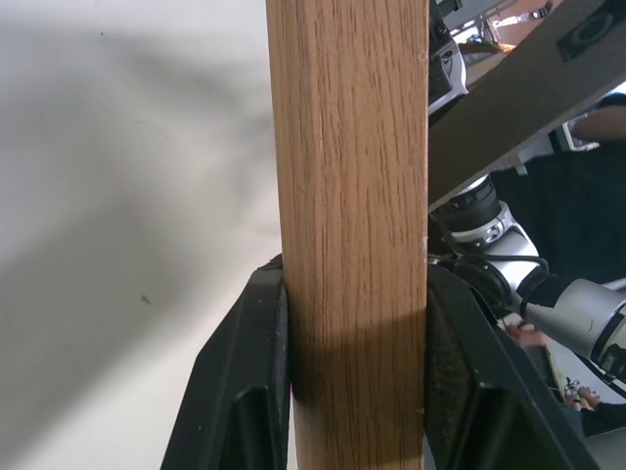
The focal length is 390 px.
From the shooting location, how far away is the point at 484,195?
0.34 m

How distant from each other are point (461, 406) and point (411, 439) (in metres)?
0.02

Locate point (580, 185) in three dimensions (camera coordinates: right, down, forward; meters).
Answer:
(0.629, -0.120, 0.902)

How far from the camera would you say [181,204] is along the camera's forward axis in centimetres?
22.8

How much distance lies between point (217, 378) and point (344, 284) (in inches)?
1.07

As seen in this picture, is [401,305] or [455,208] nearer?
[401,305]

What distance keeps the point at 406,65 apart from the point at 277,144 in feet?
0.10

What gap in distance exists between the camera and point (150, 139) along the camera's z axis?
224mm

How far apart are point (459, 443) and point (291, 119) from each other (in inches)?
2.49

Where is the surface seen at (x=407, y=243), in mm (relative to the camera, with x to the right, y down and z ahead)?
(18, 1, 72)

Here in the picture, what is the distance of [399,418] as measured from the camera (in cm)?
7.6

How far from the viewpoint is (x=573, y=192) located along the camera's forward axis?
902mm

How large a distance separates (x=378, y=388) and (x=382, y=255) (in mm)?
26

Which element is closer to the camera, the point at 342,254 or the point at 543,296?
the point at 342,254

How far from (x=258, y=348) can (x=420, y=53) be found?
60 mm

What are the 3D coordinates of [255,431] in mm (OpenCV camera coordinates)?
(-9, 31, 61)

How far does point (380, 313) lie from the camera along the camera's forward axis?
2.85 inches

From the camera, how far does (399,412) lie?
0.248ft

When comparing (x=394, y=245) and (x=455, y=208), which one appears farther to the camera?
(x=455, y=208)

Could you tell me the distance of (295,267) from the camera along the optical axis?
3.01 inches

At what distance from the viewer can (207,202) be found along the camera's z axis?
244mm
